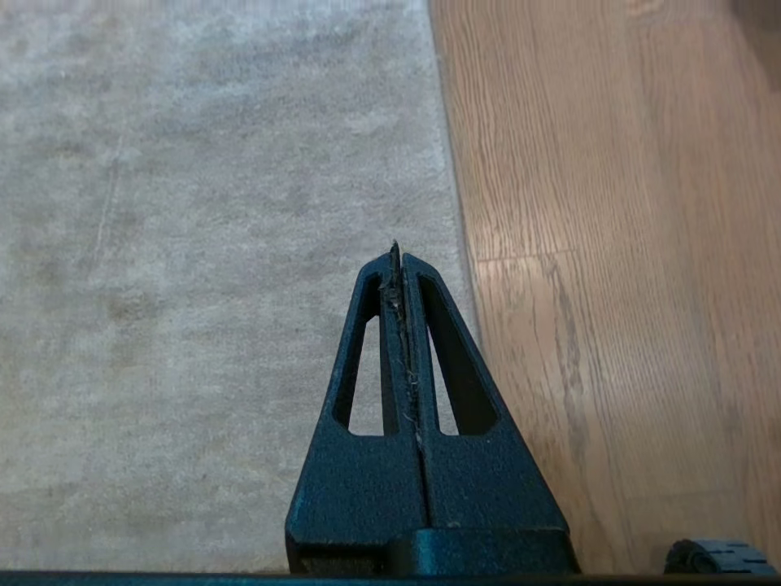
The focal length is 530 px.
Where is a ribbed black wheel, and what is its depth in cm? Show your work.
Pixel: (700, 556)
Opposite edges: (667, 556), (765, 557)
Span in pixels = sqrt((765 - 667)**2 + (557 - 556)**2) = 98 px
Actual span ~ 10.7 cm
Depth = focal length * actual span / span in pixels = 530 * 10.7 / 98 = 57.9 cm
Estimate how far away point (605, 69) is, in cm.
71.3
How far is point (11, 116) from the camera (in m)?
0.747
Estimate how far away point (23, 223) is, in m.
0.716
